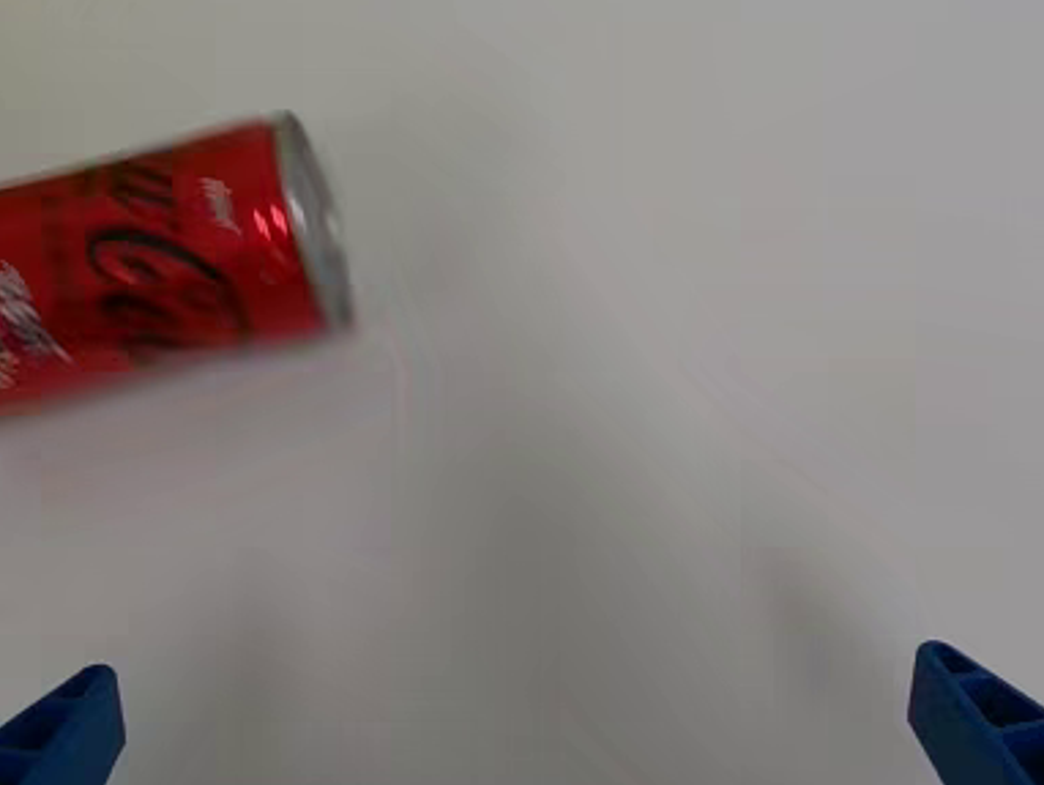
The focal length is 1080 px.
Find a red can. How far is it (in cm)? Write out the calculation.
Pixel: (17, 296)
Opposite edges: (73, 171), (122, 376)
Span in the image = sqrt((122 - 73)**2 + (376 - 171)**2) = 211 px
Actual span ~ 4.6 cm
Depth = focal length * actual span / span in the image = 1080 * 4.6 / 211 = 23.5 cm
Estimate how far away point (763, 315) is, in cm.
26.1
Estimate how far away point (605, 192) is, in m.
0.278
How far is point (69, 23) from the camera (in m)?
0.319
